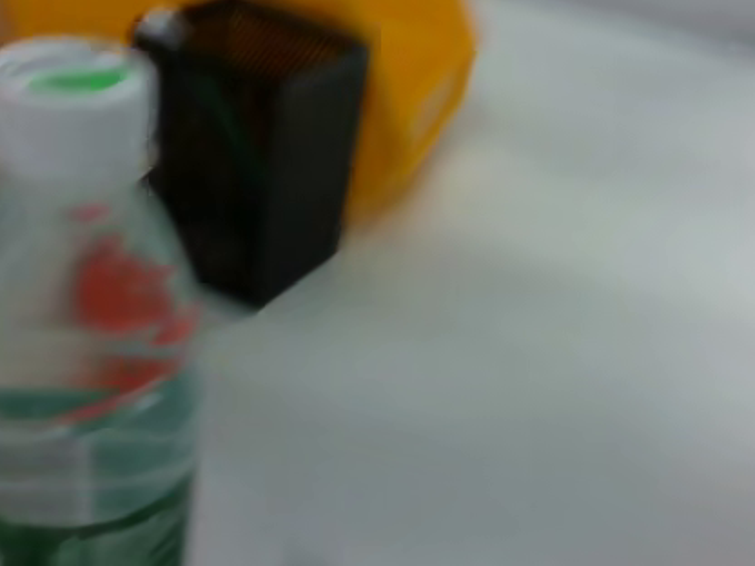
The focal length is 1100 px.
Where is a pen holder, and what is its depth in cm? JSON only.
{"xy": [260, 147], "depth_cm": 41.7}
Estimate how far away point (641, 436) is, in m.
0.43
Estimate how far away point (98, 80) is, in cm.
20.9
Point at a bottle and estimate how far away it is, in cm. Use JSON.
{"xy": [69, 400], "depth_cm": 22.3}
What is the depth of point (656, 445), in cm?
42.8
